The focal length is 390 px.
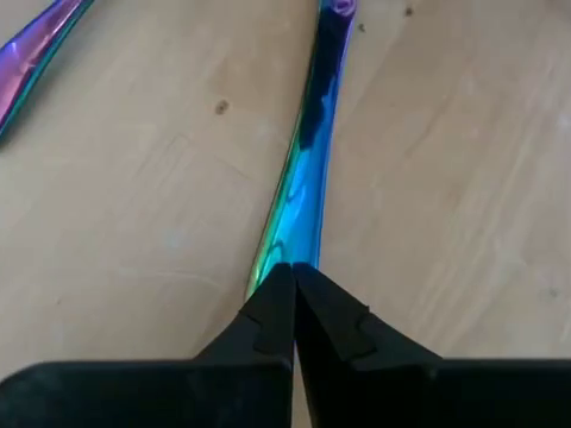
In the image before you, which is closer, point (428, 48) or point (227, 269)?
point (227, 269)

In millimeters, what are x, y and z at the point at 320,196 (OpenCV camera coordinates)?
(11, -5, 120)

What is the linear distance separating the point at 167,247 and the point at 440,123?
0.339ft

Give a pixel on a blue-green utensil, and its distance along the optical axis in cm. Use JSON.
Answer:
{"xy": [306, 155], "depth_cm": 12.1}

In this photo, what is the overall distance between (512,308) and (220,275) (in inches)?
3.68

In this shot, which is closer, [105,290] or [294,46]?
[105,290]

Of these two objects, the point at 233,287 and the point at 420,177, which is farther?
the point at 420,177

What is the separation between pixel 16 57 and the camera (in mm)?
111

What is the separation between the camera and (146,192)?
0.113 meters

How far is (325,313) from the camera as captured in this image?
0.246 feet

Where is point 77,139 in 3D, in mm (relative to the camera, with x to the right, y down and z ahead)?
(-64, -23, 113)

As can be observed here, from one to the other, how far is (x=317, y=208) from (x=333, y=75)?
47 mm

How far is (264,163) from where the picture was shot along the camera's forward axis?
0.123 meters

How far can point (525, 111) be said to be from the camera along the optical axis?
150 mm

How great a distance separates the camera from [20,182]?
0.107 metres

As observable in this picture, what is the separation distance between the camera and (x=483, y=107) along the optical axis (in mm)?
146

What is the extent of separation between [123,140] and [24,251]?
0.043m

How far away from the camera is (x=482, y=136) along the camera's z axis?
0.469ft
